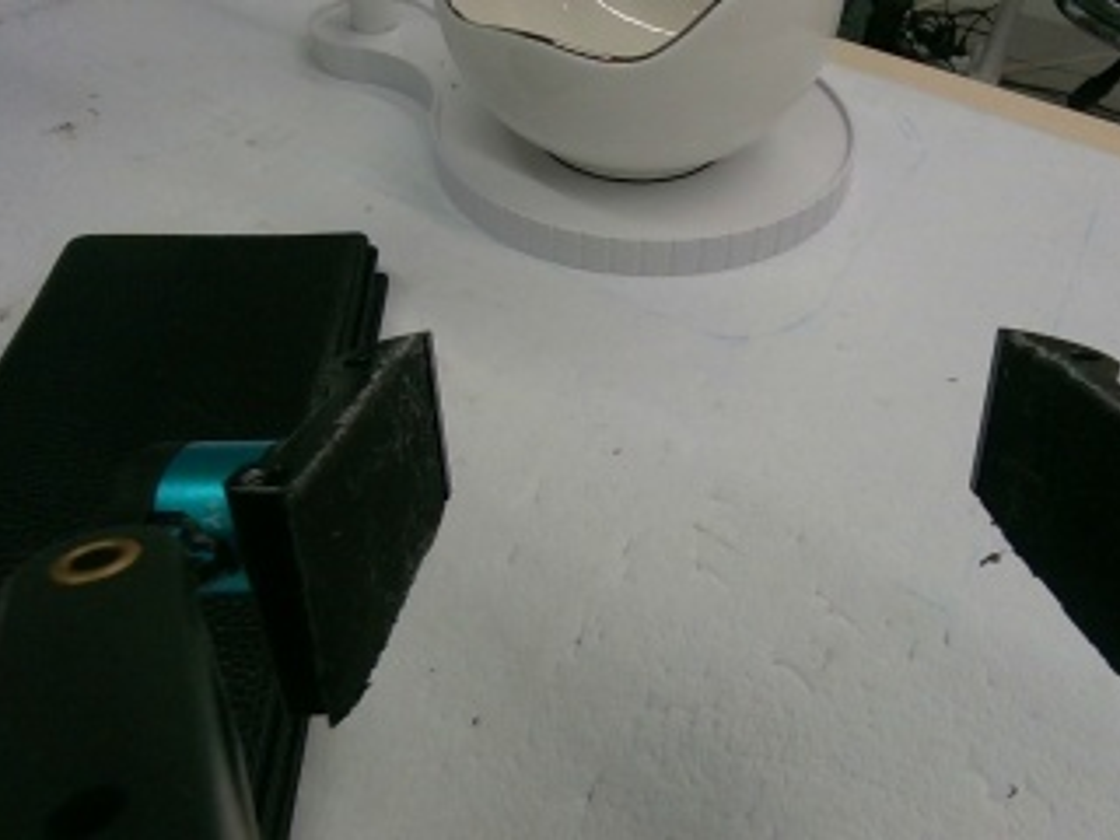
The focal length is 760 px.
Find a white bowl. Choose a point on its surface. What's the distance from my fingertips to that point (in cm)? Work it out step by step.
Where the fingertips would meet: pixel (710, 463), depth ≈ 11.2 cm
White bowl: pixel (642, 85), depth ≈ 21.9 cm
Forward = object depth - fingertip depth = 21.9 - 11.2 = 10.7 cm
Right of the fingertips ≈ -1.1 cm
Down from the fingertips ≈ -10.3 cm
Total distance = √(forward² + right² + down²) = √(10.7² + (-1.1)² + (-10.3)²) = 14.9 cm
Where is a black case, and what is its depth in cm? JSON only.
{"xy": [183, 337], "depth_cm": 20.5}
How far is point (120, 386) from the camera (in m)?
0.19
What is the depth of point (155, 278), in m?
0.22
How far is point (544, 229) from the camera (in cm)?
25.7
